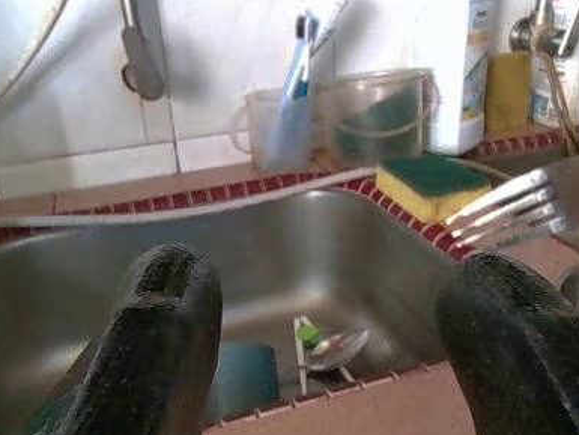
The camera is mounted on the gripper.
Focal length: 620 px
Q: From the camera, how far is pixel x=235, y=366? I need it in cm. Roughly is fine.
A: The photo places pixel x=235, y=366 at a depth of 43 cm.
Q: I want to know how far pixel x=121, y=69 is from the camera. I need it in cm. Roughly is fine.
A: Seen from the camera, pixel x=121, y=69 lies at a depth of 60 cm.
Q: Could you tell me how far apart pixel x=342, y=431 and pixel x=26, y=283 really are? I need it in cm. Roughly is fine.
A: A straight line from pixel x=342, y=431 to pixel x=26, y=283 would be 37 cm long.
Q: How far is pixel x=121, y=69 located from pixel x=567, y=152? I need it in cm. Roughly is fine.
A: The distance of pixel x=121, y=69 from pixel x=567, y=152 is about 52 cm.
